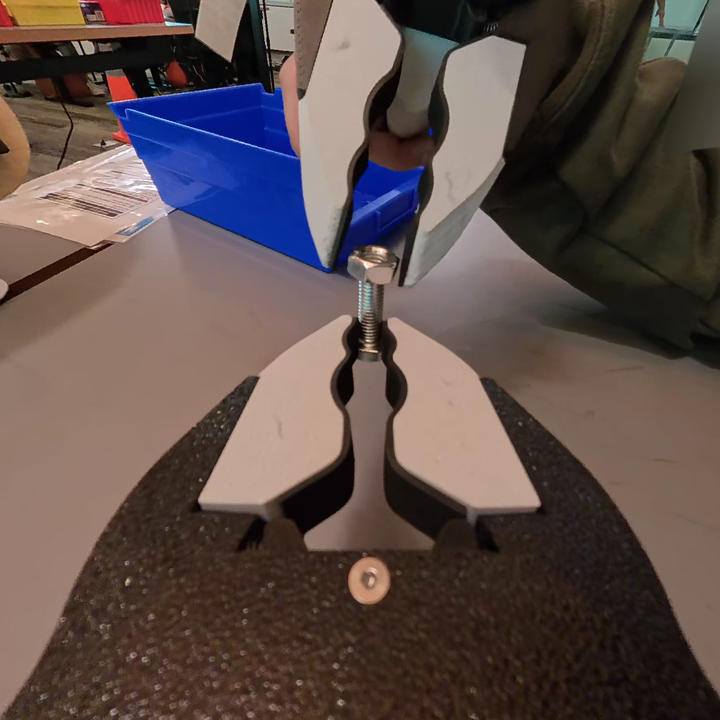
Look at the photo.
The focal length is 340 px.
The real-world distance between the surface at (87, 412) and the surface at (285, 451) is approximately 0.211 m.
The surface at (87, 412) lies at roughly 0.219 m from the camera.
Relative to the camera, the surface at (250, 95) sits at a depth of 0.458 m.
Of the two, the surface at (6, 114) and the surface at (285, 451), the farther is the surface at (6, 114).
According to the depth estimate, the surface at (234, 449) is 0.075 m from the camera.
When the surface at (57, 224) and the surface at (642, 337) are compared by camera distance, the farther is the surface at (57, 224).
